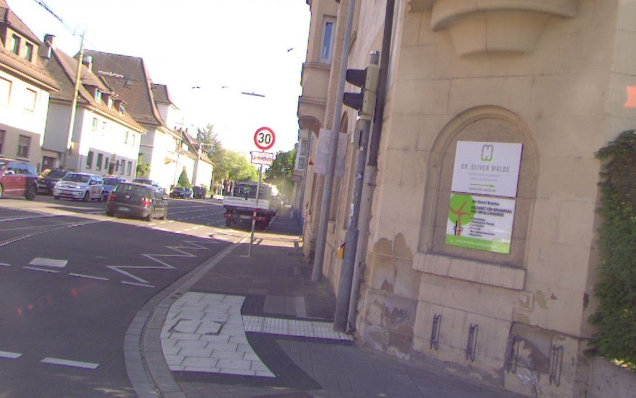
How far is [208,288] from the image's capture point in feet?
31.2

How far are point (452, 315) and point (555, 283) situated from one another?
1.05 meters

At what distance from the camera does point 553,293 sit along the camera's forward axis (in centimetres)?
514

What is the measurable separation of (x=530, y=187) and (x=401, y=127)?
154 cm

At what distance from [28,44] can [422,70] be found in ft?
129

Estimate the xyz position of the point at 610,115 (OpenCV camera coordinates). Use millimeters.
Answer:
(2515, -688, 4958)

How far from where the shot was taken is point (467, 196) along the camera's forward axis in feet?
19.4

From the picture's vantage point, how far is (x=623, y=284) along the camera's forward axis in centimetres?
453

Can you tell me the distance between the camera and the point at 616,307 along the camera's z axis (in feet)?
15.0

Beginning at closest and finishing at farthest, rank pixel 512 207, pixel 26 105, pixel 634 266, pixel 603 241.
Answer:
pixel 634 266, pixel 603 241, pixel 512 207, pixel 26 105

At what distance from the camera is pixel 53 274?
29.1ft

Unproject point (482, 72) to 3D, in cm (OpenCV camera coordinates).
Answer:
(164, -120, 580)

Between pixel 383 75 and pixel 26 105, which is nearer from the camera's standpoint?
pixel 383 75

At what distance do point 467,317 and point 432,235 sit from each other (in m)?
0.92

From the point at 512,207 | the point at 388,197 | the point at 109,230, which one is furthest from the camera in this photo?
the point at 109,230

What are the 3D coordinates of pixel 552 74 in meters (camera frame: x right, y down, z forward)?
(2.15, -1.09, 5.31)

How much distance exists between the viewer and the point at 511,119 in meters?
5.64

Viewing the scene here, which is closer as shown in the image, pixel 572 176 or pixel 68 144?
pixel 572 176

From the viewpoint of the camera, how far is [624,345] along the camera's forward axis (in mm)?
4419

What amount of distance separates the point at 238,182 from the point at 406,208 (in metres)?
25.4

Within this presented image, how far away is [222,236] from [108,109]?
126 feet

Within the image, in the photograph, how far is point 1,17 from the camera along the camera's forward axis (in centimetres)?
3621

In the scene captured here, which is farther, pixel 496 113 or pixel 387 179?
pixel 387 179
